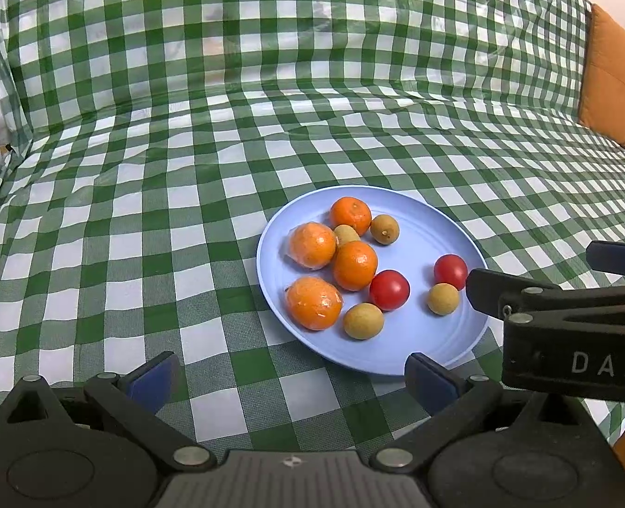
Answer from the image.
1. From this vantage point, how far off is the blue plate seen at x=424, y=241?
Depth: 31.9 cm.
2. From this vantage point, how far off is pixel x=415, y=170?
Depth: 41.0 cm.
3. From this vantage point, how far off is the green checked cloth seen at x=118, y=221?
Depth: 30.1 cm.
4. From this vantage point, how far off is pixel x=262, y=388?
Depth: 20.9 cm.
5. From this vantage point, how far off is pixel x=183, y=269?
Depth: 27.6 cm.
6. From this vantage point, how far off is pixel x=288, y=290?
Depth: 24.0 cm.
